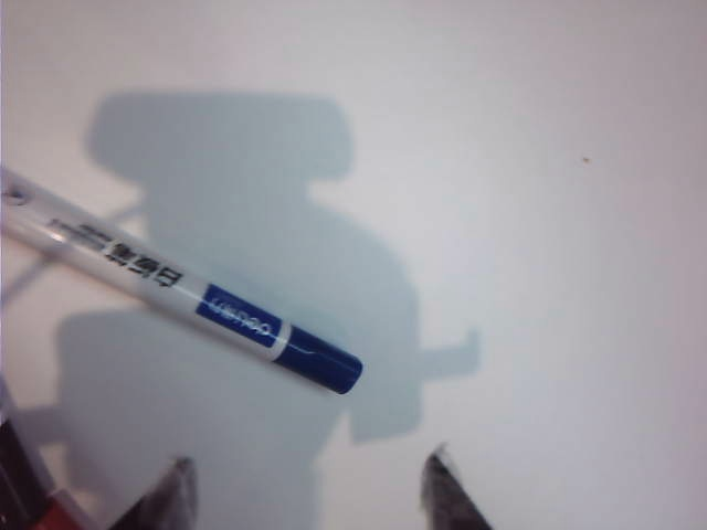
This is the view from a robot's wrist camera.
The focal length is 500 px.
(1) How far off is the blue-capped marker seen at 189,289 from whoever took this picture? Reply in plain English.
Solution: About 0.160 m.
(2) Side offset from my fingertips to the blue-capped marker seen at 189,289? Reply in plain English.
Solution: Looks like 0.047 m to the left.
